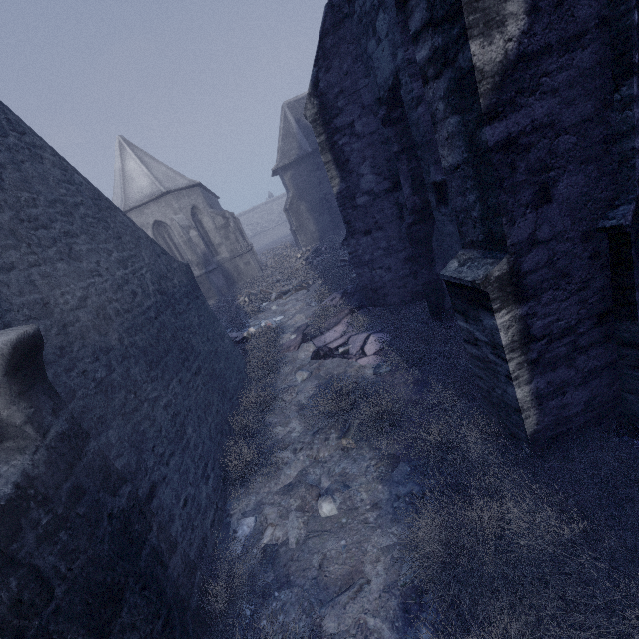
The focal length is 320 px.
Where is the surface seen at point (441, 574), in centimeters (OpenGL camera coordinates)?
(98, -204, -255)

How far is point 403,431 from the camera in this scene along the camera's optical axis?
14.7 ft

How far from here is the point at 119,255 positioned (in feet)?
15.6

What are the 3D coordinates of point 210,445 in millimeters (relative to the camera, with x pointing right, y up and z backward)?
(-1676, -1936, -4898)

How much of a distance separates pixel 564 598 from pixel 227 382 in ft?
18.6

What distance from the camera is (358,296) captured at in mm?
8969

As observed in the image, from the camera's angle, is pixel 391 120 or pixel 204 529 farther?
pixel 391 120

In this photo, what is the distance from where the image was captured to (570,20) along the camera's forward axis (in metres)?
2.09

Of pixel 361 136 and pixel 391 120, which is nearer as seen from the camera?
pixel 391 120

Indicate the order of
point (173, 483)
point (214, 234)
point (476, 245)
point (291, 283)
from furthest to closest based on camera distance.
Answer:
1. point (214, 234)
2. point (291, 283)
3. point (173, 483)
4. point (476, 245)

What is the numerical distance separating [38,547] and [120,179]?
78.1 feet

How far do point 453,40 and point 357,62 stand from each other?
4584 mm

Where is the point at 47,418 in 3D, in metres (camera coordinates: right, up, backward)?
(-1.98, -0.72, -2.33)

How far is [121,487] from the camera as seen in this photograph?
8.91ft

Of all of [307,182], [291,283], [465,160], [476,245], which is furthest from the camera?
[307,182]

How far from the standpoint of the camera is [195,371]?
5500mm

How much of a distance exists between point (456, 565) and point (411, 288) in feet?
18.5

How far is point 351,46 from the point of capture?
5703 millimetres

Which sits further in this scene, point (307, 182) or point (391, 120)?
point (307, 182)

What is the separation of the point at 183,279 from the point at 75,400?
166 inches

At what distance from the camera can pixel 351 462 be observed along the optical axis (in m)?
4.32

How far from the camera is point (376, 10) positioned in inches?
186

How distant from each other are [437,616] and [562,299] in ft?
9.01
